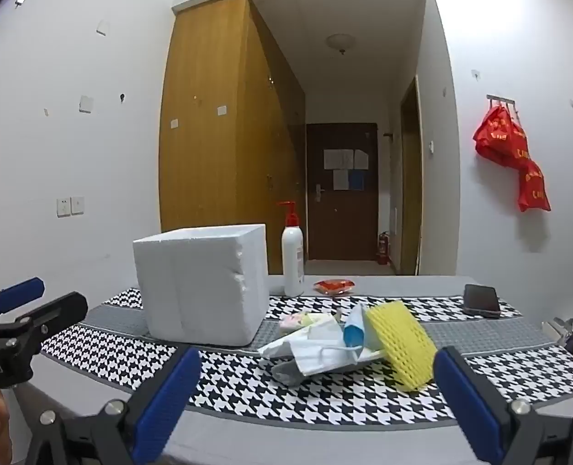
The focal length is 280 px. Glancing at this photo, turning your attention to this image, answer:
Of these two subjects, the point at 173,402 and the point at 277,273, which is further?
the point at 277,273

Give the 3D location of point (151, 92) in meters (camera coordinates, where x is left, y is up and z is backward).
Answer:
(0.934, 0.970, -1.578)

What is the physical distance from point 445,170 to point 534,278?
0.889m

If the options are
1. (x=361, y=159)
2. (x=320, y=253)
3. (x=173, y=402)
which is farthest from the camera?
(x=320, y=253)

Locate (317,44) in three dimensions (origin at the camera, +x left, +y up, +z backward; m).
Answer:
(-0.256, 1.985, -2.437)

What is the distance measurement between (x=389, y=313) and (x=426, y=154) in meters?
1.996

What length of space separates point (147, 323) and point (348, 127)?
4.035 metres

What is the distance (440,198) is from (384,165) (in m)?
2.364

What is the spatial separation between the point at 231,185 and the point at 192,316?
4.476ft

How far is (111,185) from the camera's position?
134.6 centimetres

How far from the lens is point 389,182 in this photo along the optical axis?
3.836m

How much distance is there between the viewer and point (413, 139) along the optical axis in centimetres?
262.6

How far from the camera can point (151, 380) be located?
0.256ft

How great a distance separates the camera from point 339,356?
27.7 centimetres

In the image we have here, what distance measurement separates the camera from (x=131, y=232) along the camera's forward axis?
1519 mm

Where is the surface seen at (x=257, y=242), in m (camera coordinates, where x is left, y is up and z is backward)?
(0.047, -0.015, -0.455)

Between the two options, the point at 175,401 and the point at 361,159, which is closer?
the point at 175,401

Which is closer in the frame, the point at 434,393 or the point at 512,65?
the point at 434,393

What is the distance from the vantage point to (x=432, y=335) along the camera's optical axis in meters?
0.368

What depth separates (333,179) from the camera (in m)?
4.027

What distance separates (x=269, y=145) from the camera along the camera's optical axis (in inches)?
90.94

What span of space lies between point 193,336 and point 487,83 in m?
1.816

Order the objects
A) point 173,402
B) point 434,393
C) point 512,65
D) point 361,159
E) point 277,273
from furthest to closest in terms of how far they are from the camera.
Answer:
point 361,159, point 277,273, point 512,65, point 434,393, point 173,402
